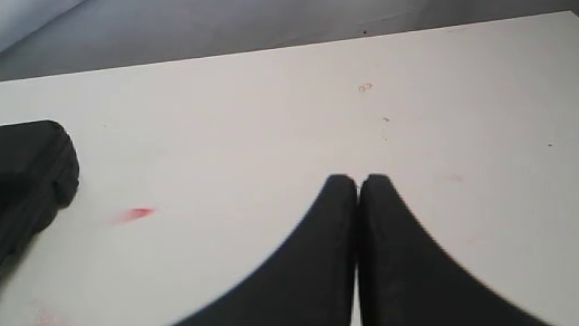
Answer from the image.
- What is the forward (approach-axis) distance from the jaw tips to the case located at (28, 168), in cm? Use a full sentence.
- In the gripper's forward direction, the gap from the tips to the case located at (28, 168) measures 27.6 centimetres.
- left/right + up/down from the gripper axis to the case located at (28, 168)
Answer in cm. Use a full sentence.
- The in-plane displacement from the gripper axis to the case located at (28, 168) amounts to 24.2 centimetres to the left and 12.9 centimetres down.
